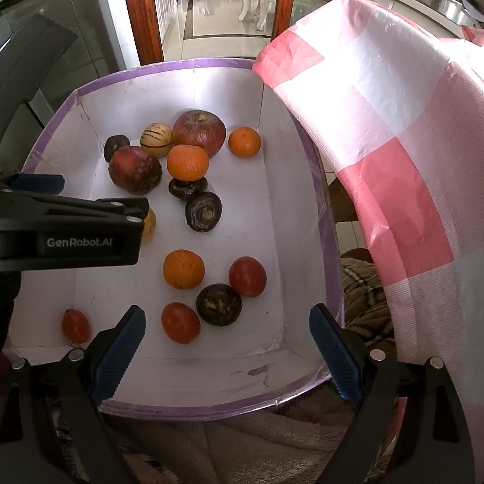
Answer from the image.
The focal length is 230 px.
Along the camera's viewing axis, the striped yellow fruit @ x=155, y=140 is 25.2 cm out.
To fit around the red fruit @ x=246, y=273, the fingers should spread 3.8 cm.
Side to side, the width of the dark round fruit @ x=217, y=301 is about 4.3 cm.
